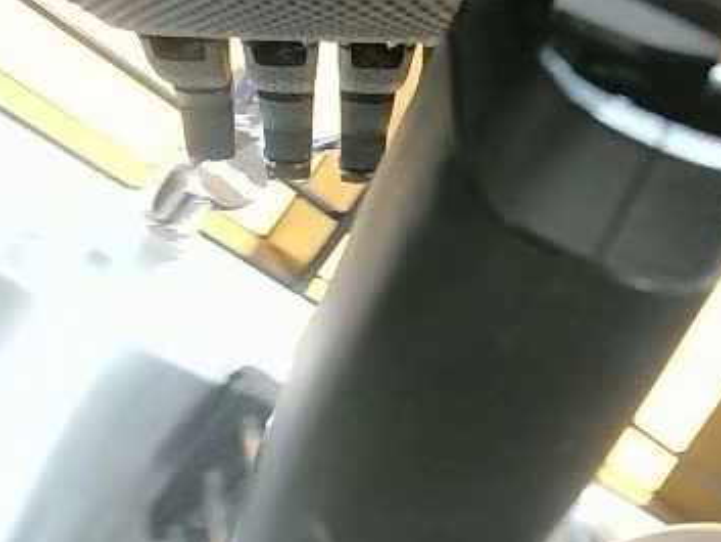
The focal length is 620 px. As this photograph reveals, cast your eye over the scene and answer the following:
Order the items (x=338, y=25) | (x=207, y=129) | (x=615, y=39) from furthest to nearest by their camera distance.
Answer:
(x=207, y=129), (x=338, y=25), (x=615, y=39)

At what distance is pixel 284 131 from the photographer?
0.15m

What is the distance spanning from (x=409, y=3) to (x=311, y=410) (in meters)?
0.05

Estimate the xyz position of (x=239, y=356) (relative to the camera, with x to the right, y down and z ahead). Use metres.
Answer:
(-0.067, 0.047, 0.352)

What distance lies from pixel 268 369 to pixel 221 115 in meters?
0.23

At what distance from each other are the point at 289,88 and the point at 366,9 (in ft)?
0.24

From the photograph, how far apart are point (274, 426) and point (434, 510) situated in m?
0.03

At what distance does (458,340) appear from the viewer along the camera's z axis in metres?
0.06

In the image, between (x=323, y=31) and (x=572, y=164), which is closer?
(x=572, y=164)

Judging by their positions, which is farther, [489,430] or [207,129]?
[207,129]

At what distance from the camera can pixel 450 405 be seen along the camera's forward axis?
0.07m

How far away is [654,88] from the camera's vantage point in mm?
50

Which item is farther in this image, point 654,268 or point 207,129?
point 207,129

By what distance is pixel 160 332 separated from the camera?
1.108ft

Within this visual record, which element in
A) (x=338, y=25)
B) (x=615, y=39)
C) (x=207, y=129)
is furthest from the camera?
(x=207, y=129)

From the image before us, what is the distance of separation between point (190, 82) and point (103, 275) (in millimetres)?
221

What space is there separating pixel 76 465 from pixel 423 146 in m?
0.35

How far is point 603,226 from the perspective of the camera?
0.171 feet

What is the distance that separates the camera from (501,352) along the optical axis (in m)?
0.06

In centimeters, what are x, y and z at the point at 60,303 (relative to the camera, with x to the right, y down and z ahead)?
(-15.2, 1.6, 31.9)

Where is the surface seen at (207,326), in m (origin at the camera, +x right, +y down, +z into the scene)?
(-0.084, 0.030, 0.345)

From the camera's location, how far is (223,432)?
31.9 centimetres

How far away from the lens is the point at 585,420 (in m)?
0.06
